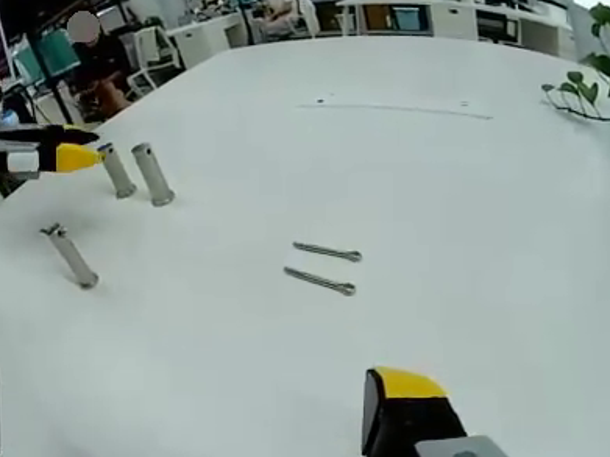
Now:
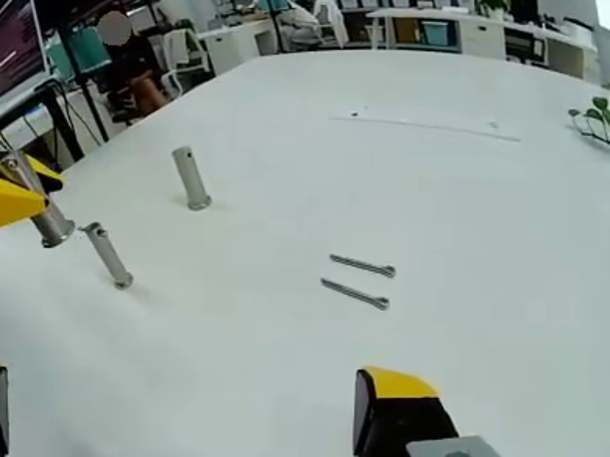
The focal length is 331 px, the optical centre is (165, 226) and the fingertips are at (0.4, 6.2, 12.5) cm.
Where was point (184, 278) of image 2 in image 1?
[147, 275]
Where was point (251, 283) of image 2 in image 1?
[214, 276]
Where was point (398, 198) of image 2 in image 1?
[365, 182]
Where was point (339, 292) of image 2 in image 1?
[303, 280]
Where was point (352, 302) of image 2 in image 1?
[317, 289]
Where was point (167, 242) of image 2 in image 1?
[130, 240]
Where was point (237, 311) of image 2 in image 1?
[200, 305]
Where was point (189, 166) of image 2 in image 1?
[150, 162]
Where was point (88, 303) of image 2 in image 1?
[55, 304]
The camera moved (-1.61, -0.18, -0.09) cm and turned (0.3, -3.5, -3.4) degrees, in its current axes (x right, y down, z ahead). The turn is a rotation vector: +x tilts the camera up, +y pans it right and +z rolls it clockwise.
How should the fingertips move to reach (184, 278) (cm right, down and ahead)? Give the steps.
Match in image 1: (147, 275)
Lens distortion: small
With the camera's turn undone = (147, 275) rotated by (-0.3, 3.5, 3.4) degrees = (164, 276)
Parallax in x = 164 − 184 = -20 px
Pixels from centre = 164 − 165 = -1 px
Depth = (focal length × move right − pixels from centre × move ahead) ÷ parallax = (331 × (-1.61) − (-1) × (-0.09)) ÷ (-20) = (-532.91 − 0.09) ÷ (-20) = -533 ÷ (-20) = 26.6 cm
Right of the camera = (x − centre x) × depth ÷ focal length = (184 − 165) × 26.6 ÷ 331 = 1.5 cm
Down from the camera = (y − centre y) × depth ÷ focal length = (278 − 226) × 26.6 ÷ 331 = 4.2 cm
From the fingertips = (right, down, depth) − fingertips = (1.5, 4.2, 26.6) − (0.4, 6.2, 12.5) = (1.1, -2.0, 14.1) cm
If I closed now, would that point be between the fingertips? no
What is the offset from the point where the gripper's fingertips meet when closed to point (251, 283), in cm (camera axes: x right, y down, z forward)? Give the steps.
Match in image 1: (214, 276)
Lens distortion: too large to triangulate
Estimated depth ≈ 23.6 cm
Right of the camera ≈ 6.4 cm
Down from the camera ≈ 4.2 cm
From the fingertips = (right, down, depth) − fingertips = (6.4, 4.2, 23.6) − (0.4, 6.2, 12.5) = (6.0, -2.0, 11.1) cm
If I closed now, would that point be between the fingertips? no
